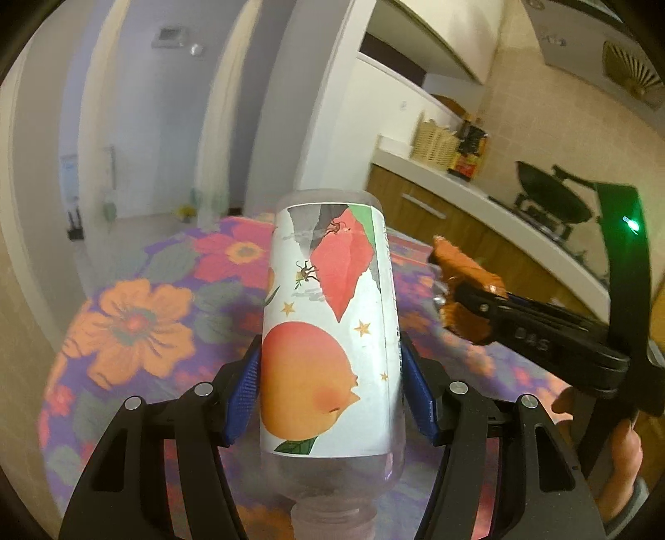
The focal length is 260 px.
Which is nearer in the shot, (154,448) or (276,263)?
(154,448)

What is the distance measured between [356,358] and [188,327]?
152 millimetres

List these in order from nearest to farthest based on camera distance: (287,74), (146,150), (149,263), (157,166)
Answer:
1. (149,263)
2. (287,74)
3. (146,150)
4. (157,166)

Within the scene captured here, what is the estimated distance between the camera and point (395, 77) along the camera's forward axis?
0.56 metres

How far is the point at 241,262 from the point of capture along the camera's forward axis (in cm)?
26.5

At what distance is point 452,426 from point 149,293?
0.24 metres

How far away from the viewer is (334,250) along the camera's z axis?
11.2 cm

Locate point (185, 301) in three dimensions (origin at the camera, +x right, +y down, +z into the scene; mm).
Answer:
(-130, 24, 199)

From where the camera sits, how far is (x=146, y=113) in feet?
3.61

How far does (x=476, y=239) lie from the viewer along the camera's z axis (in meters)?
0.54

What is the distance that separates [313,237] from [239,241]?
21.0 centimetres

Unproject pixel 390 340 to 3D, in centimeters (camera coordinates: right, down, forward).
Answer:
(2.3, 2.6, 9.8)

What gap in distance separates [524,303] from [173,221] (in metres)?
2.00

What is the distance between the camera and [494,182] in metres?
0.92

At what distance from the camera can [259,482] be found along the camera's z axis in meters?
0.10

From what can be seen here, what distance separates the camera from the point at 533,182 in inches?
21.19

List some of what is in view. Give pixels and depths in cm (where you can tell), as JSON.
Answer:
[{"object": "clear plastic bottle", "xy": [328, 332]}, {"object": "wrapper", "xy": [466, 274], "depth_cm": 18.1}]

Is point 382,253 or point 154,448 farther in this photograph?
point 382,253
